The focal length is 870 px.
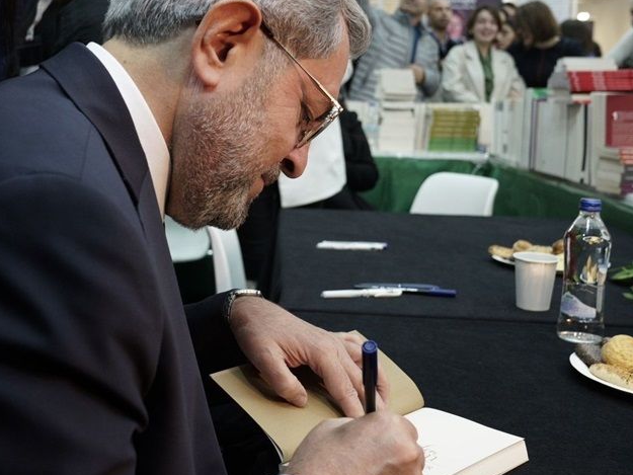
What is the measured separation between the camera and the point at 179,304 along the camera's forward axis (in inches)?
33.9

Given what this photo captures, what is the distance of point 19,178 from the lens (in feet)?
2.11

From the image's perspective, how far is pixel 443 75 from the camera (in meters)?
6.09

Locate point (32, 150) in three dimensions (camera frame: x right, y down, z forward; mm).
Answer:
(-233, -71, 699)

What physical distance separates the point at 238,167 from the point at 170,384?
1.03 ft

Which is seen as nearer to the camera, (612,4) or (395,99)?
(395,99)

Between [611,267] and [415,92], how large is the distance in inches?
107

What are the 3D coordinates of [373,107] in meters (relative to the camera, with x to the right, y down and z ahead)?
(0.31, -0.70, 4.74)

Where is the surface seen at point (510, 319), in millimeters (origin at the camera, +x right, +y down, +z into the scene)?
(359, 150, 1676)

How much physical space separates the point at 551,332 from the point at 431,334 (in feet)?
0.73

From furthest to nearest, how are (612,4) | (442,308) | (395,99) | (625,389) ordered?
1. (612,4)
2. (395,99)
3. (442,308)
4. (625,389)

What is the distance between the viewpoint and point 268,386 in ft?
3.63

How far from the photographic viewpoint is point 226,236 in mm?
2656

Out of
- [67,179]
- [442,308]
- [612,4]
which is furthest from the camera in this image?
[612,4]

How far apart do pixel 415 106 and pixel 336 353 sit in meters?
3.64

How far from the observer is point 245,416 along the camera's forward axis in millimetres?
1317

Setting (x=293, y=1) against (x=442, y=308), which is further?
(x=442, y=308)

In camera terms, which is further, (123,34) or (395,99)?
(395,99)

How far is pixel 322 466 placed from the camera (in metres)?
0.84

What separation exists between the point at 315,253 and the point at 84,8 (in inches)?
34.2

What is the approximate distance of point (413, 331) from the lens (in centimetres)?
157

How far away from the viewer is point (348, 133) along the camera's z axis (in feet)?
11.5

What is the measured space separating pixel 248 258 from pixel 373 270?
86cm
